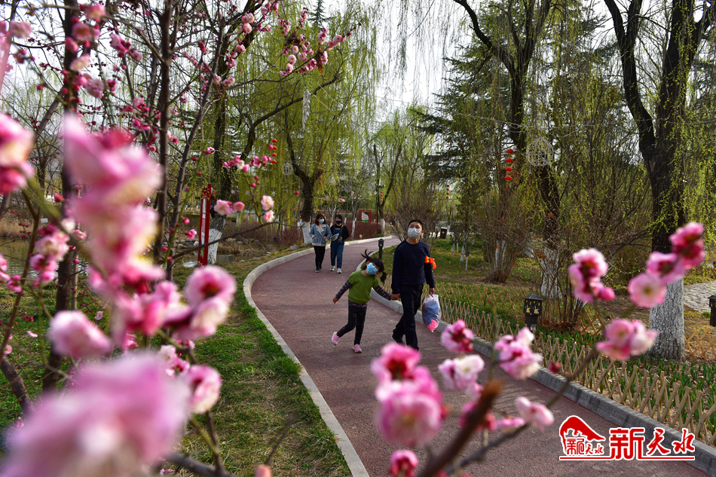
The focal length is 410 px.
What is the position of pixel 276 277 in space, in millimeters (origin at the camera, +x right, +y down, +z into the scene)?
(-2371, 1137, 11906)

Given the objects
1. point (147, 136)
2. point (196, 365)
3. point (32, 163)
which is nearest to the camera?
point (196, 365)

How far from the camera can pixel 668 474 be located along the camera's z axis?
10.9ft

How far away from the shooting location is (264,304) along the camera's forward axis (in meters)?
8.73

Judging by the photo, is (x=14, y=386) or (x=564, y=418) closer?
(x=14, y=386)

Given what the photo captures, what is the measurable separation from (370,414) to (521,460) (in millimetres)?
1439

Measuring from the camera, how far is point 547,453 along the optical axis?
3.59m

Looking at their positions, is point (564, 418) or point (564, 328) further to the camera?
point (564, 328)

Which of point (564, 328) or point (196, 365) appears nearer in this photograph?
point (196, 365)

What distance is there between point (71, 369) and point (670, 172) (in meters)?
7.18

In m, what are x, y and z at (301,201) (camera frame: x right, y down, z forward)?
(-3.50, -2.27, 25.22)

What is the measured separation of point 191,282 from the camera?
76 cm

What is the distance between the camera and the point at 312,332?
271 inches

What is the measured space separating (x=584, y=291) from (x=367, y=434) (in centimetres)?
313

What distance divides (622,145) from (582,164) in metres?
0.74

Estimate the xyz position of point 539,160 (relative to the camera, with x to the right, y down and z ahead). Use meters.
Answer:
(3.17, -1.36, 7.18)

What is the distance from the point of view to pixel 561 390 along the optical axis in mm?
1053

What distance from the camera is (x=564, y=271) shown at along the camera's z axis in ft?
23.2

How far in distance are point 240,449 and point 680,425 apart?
388 centimetres

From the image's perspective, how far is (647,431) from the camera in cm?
386

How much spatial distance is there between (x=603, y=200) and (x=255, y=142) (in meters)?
15.0

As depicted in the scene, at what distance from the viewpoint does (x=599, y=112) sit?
627 cm

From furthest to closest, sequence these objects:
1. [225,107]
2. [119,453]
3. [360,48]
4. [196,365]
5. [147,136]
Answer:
[360,48] → [225,107] → [147,136] → [196,365] → [119,453]
